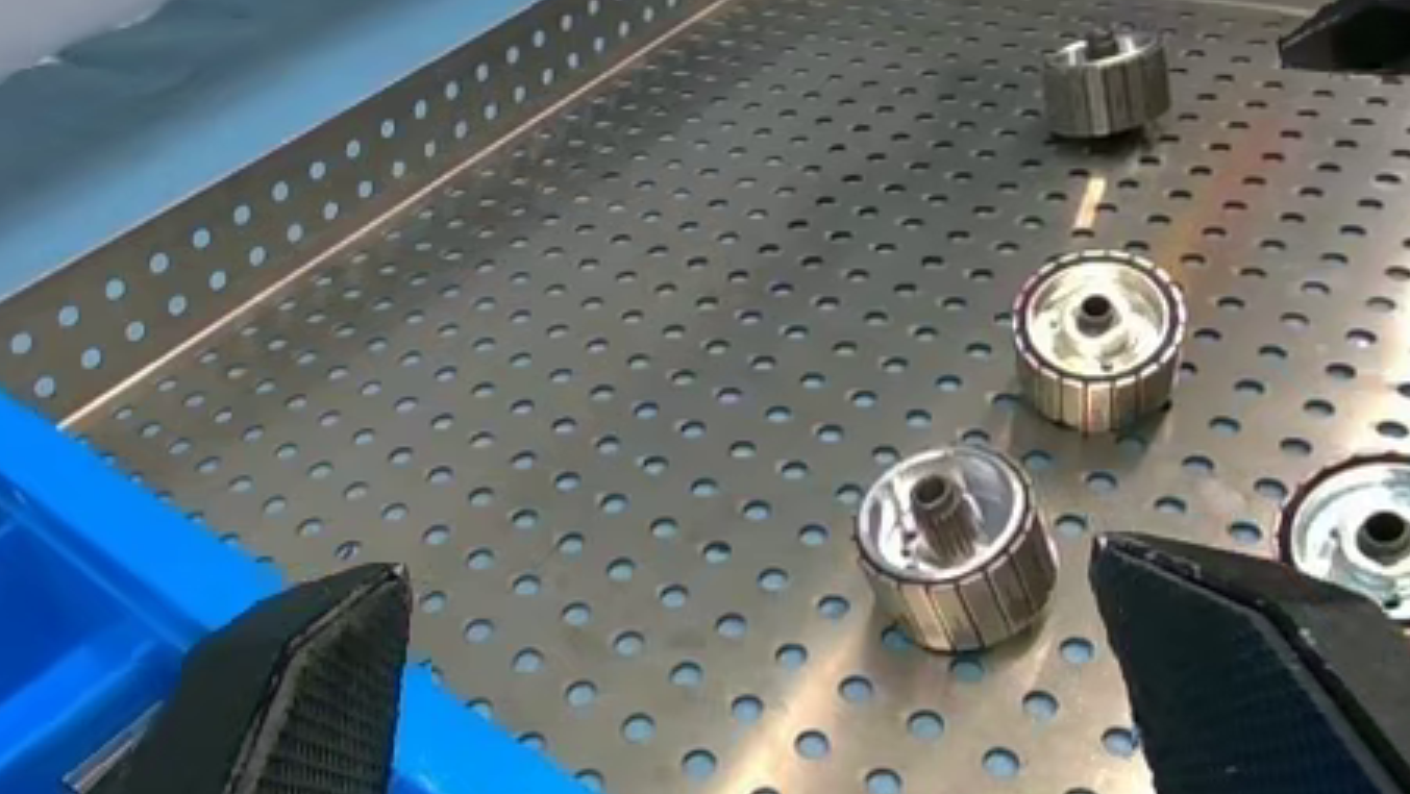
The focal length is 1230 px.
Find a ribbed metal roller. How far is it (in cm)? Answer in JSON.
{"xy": [1108, 85], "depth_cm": 38.6}
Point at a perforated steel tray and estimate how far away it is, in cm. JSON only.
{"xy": [573, 332], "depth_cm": 36.5}
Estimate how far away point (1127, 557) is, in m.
0.103
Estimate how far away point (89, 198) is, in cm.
47.2
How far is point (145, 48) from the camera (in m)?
0.566
